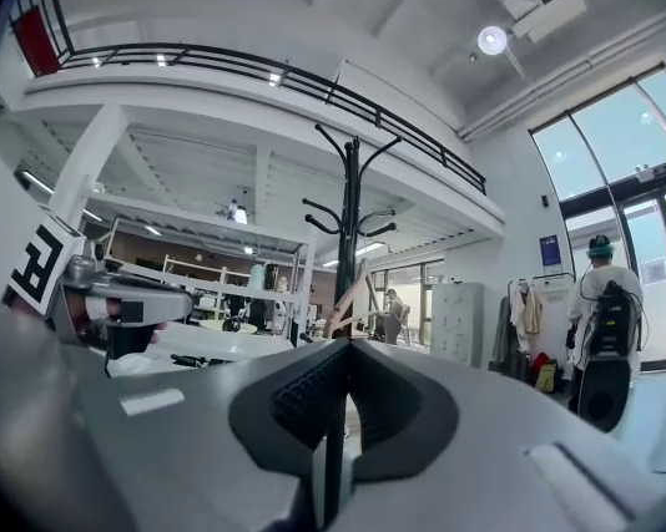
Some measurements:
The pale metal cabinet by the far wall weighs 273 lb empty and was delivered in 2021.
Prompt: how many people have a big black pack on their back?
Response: One person has a big black pack on.

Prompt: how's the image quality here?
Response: bright, a bit soft, strong fisheye distortion

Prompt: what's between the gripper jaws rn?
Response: pole of a black coat stand

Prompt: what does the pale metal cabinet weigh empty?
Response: It weighs 273 lb empty.

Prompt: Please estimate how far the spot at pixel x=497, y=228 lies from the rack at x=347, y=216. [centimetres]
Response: 323

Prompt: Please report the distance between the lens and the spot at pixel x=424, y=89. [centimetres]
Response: 249

